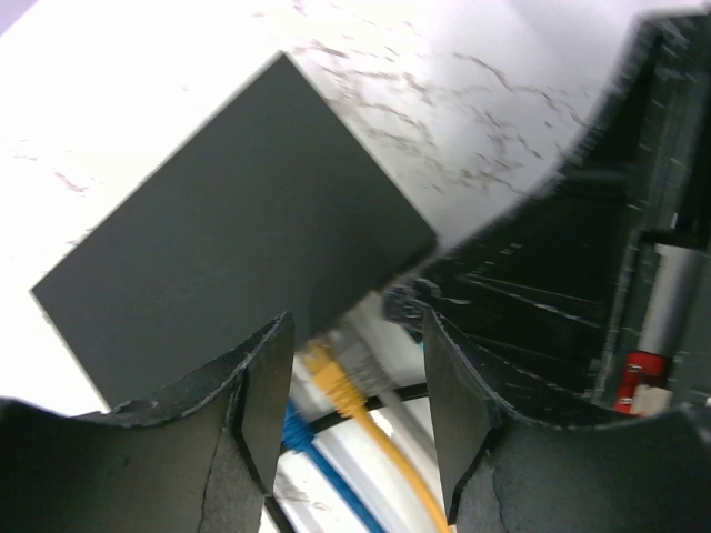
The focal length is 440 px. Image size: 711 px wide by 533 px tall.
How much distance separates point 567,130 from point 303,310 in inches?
5.20

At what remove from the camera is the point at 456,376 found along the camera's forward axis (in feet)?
0.31

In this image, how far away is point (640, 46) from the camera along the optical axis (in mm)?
103

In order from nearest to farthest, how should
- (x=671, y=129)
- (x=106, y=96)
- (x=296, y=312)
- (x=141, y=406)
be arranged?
1. (x=141, y=406)
2. (x=671, y=129)
3. (x=296, y=312)
4. (x=106, y=96)

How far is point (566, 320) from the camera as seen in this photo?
0.435 feet

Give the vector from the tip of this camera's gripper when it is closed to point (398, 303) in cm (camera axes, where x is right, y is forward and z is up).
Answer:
(1.6, 1.9, 0.5)

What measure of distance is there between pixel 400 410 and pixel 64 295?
158 millimetres

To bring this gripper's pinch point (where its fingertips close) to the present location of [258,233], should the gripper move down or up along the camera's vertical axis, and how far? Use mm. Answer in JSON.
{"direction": "up", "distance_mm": 33}

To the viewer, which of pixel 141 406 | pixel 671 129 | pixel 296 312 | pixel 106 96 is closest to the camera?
pixel 141 406

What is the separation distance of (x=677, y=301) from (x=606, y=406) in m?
0.03

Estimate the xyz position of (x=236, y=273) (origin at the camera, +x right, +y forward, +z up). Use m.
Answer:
(-0.052, 0.179, -0.002)

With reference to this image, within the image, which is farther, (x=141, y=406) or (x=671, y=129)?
(x=671, y=129)

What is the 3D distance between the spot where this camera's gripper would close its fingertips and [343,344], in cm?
3.4

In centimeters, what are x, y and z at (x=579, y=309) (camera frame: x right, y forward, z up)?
(6.5, 13.0, -1.2)

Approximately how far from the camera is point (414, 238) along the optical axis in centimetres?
16.6

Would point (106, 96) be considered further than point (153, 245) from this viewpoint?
Yes

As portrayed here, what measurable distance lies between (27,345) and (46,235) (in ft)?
0.19

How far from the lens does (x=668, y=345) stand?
10.6 centimetres

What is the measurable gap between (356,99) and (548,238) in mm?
112

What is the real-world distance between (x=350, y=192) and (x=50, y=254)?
16.9 centimetres

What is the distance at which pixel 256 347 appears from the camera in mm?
108

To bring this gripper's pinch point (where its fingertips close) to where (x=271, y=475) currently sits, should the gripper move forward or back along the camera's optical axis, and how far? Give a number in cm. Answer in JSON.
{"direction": "back", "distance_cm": 4.0}

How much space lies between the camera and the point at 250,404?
8.8 centimetres

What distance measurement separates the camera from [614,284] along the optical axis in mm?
111

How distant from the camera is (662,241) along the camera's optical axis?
0.10 meters

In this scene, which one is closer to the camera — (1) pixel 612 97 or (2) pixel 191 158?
(1) pixel 612 97

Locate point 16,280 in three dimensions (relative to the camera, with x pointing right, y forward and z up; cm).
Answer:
(-18.4, 22.9, -0.7)
